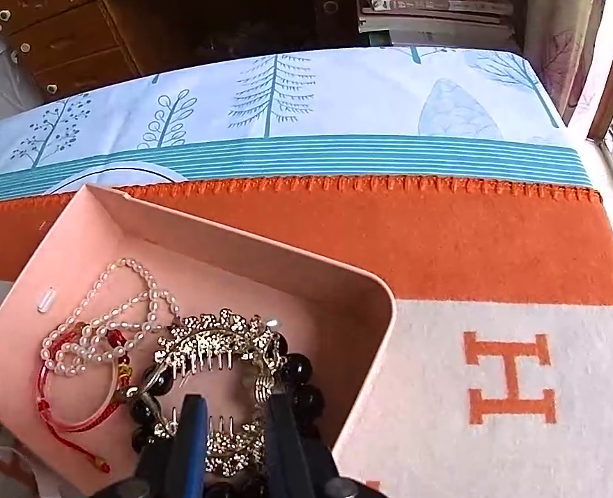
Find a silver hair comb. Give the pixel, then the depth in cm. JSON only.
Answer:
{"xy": [226, 353], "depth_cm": 18.4}

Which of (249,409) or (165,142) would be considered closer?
(249,409)

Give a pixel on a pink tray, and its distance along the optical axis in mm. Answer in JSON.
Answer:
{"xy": [226, 252], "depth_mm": 203}

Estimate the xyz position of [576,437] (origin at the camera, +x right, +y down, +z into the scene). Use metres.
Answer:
(0.132, 0.082, 0.157)

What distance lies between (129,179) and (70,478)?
0.21 metres

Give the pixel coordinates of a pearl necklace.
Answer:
[111,320]

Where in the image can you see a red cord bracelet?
[72,416]

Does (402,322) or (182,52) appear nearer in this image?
(402,322)

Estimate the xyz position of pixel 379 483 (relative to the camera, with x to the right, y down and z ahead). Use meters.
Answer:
(0.035, 0.098, 0.160)

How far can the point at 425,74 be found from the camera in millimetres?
304

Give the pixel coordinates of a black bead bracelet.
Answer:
(299, 374)

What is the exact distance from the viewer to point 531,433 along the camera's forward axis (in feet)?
0.53

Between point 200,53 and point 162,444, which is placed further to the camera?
point 200,53

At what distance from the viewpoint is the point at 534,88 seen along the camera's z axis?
28.8cm

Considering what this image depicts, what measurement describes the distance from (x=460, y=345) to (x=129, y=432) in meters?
0.16

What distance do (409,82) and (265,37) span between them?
99.4 cm

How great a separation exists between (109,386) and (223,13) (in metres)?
1.22

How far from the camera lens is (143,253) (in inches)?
9.35

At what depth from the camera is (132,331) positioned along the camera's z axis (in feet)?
0.68

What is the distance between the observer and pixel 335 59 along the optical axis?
1.068 feet

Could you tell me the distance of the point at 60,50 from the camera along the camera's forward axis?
940mm

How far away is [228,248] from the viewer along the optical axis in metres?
0.20
